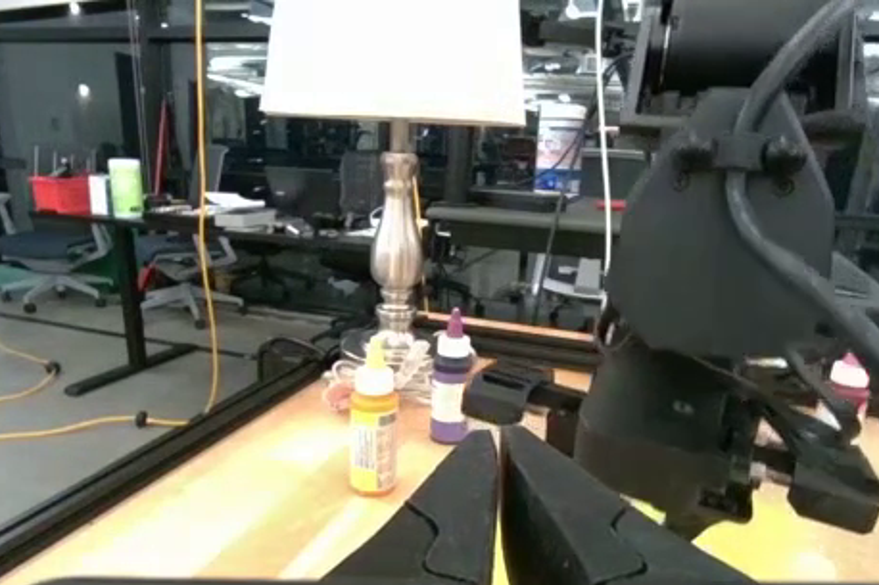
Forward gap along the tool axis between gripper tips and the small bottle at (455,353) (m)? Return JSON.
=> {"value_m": 0.407}
